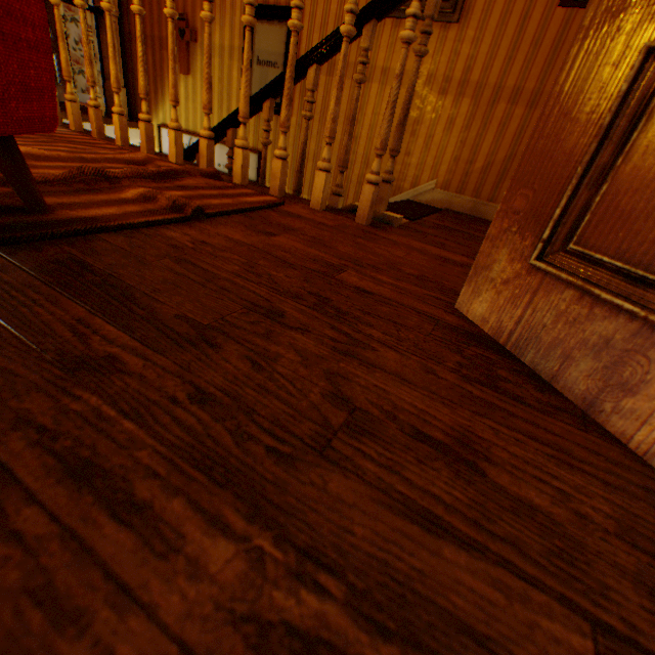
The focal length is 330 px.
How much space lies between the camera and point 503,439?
2.10ft

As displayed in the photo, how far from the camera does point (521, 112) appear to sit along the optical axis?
9.71 feet

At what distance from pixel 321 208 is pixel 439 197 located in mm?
1936

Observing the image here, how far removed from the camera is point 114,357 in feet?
2.05

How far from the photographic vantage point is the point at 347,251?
1.51m

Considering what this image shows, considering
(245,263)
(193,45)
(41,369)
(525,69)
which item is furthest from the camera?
(193,45)

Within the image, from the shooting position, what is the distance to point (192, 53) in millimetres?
4352

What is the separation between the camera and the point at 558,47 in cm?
270

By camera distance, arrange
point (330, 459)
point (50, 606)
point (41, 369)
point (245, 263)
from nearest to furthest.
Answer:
point (50, 606) < point (330, 459) < point (41, 369) < point (245, 263)

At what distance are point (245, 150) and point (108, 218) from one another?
1401 millimetres

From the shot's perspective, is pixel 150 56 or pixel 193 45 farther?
pixel 150 56

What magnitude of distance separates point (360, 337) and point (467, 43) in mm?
3546

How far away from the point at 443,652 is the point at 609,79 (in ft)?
3.61

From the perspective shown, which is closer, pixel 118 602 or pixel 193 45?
pixel 118 602

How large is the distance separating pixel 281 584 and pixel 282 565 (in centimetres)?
2

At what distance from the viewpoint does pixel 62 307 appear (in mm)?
729

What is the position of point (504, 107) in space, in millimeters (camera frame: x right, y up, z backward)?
(1621, 2016, -3008)

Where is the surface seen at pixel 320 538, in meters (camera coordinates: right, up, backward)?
(-0.01, -0.27, -0.42)

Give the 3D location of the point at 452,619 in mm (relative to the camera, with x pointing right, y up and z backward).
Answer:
(143, -333, -373)

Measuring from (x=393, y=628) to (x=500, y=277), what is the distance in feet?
3.02

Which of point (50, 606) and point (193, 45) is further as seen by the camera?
point (193, 45)

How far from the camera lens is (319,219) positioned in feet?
6.39

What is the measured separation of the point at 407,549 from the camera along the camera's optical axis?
430mm
